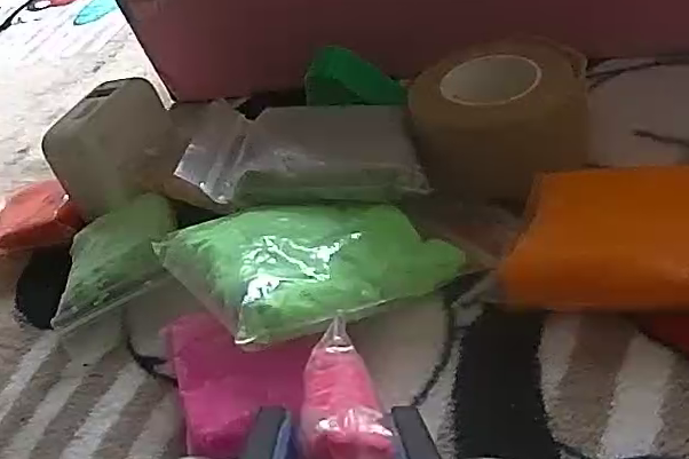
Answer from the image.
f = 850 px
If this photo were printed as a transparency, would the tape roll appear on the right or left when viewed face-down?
Left
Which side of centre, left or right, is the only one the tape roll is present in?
Right
